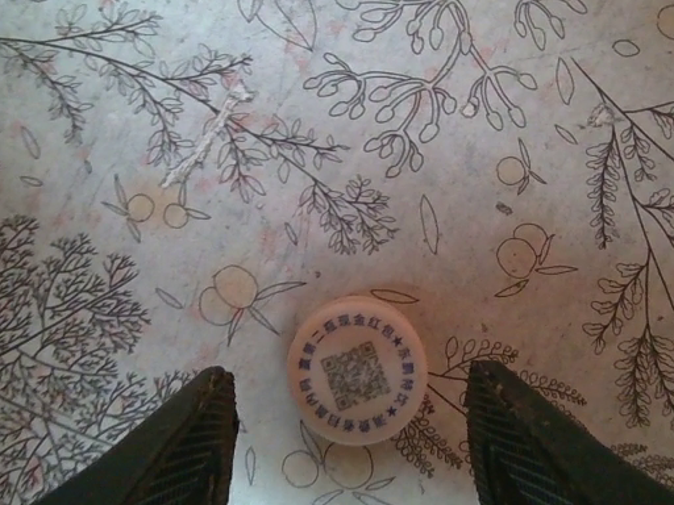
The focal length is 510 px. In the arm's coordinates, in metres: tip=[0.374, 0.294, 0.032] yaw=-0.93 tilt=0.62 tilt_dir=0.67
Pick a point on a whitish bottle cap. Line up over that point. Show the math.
Whitish bottle cap: at (357, 371)
Going straight down, the gripper lands at: (353, 381)
Offset right in the image ≈ 0.001 m
Offset up in the image ≈ 0.003 m
Image right, in the arm's axes = (cos(yaw), sin(yaw)) = (cos(-0.93), sin(-0.93)) = (0.598, -0.802)
Image up, in the arm's axes = (-sin(yaw), cos(yaw)) = (0.802, 0.598)
Move = offset right × image right + offset up × image up = 0.001 × (0.598, -0.802) + 0.003 × (0.802, 0.598) = (0.003, 0.001) m
Target = tip + move = (0.374, 0.294) + (0.003, 0.001) = (0.377, 0.295) m
Length of the move = √(0.003² + 0.001²) = 0.003 m
Lined up already (within 0.02 m)? 0.003 < 0.02, so yes
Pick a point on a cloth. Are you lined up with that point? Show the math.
Cloth: at (313, 95)
Going straight down, the gripper lands at: (353, 381)
Offset right in the image ≈ -0.008 m
Offset up in the image ≈ 0.066 m
Image right, in the arm's axes = (cos(yaw), sin(yaw)) = (cos(-0.93), sin(-0.93)) = (0.598, -0.802)
Image up, in the arm's axes = (-sin(yaw), cos(yaw)) = (0.802, 0.598)
Move = offset right × image right + offset up × image up = -0.008 × (0.598, -0.802) + 0.066 × (0.802, 0.598) = (0.048, 0.046) m
Target = tip + move = (0.374, 0.294) + (0.048, 0.046) = (0.422, 0.340) m
Length of the move = √(0.048² + 0.046²) = 0.066 m
Lined up (within 0.02 m)? 0.066 ≥ 0.02, so no
